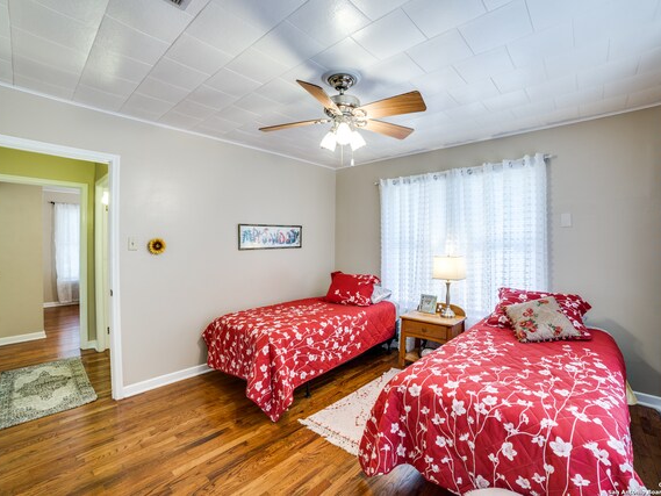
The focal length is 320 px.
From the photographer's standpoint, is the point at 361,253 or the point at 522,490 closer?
the point at 522,490

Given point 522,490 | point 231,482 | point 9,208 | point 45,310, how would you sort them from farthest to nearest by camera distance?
point 45,310, point 9,208, point 231,482, point 522,490

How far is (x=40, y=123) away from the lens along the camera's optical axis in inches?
96.8

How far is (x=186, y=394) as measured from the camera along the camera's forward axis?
2933 millimetres

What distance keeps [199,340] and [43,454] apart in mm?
1398

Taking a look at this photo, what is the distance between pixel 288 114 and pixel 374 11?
53.5 inches

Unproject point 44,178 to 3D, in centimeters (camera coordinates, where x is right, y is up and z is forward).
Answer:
(-334, 82, 380)

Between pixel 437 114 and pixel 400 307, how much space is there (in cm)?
230

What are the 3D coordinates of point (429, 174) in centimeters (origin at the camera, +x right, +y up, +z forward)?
(117, 86, 374)

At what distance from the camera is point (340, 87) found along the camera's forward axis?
7.03ft

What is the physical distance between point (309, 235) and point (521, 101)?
287cm

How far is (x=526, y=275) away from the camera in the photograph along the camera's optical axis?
10.1 ft

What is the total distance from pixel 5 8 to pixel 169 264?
6.77 feet

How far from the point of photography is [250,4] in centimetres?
149

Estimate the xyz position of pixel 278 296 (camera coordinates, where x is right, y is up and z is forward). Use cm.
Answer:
(-66, -63, 411)

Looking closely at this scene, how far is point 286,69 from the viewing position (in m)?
2.02

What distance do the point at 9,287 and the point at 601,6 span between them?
6.49 metres

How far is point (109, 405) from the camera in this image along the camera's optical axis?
274 centimetres

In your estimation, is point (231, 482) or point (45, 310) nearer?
point (231, 482)

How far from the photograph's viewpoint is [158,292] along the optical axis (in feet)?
10.1

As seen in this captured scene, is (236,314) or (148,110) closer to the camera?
(148,110)

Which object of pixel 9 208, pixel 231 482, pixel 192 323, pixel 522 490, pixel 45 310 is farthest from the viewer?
pixel 45 310

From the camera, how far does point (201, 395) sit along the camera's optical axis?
115 inches
